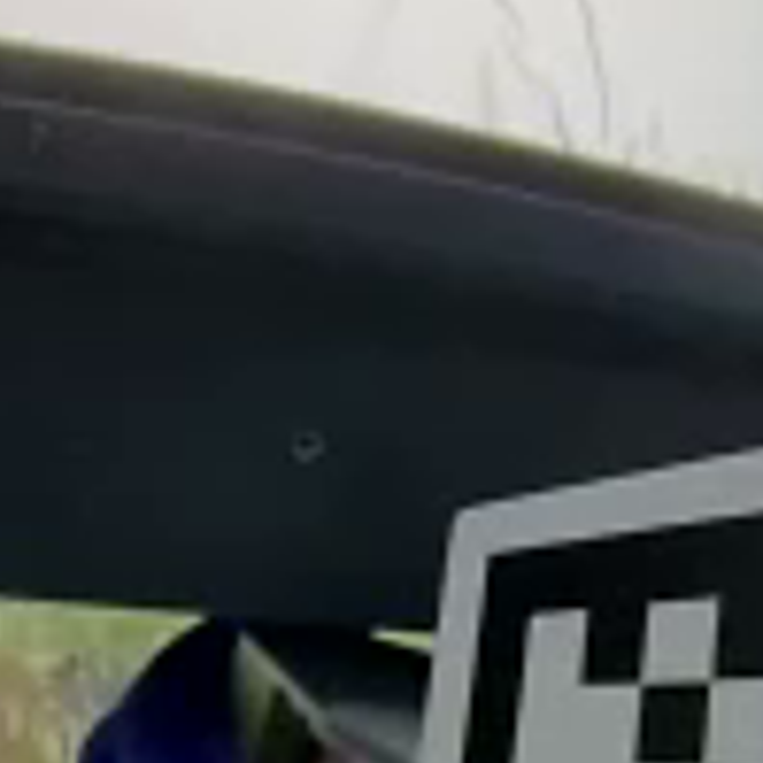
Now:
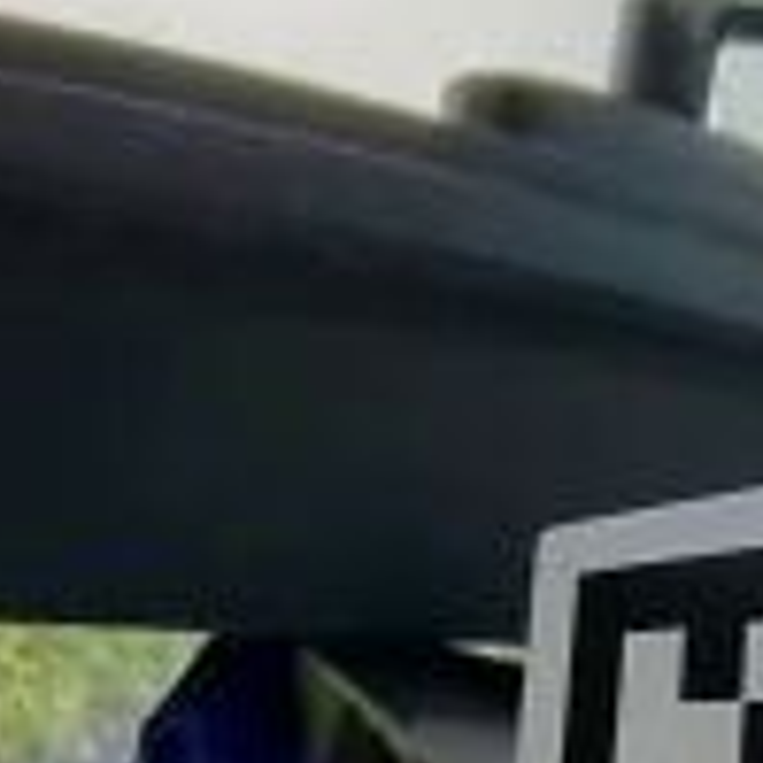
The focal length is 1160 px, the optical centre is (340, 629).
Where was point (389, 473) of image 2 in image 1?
out of view
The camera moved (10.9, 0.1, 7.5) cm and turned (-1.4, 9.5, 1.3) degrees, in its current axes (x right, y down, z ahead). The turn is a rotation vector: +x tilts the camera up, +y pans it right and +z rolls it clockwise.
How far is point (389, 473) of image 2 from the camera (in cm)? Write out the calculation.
Same point in image 1: out of view, so can't triangulate
Depth ~ 22.3 cm
